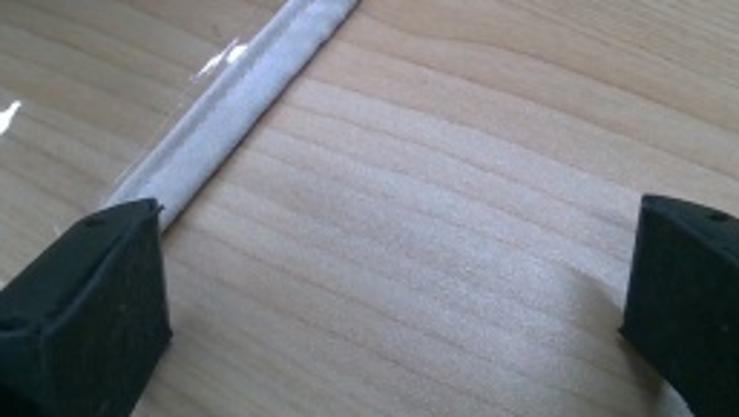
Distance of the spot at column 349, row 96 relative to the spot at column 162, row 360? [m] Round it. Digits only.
0.06
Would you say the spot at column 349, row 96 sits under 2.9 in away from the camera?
no
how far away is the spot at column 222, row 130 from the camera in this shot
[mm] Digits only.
122
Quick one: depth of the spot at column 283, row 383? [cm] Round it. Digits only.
10
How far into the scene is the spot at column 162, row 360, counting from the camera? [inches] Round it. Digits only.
4
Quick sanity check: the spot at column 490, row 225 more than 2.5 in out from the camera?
yes
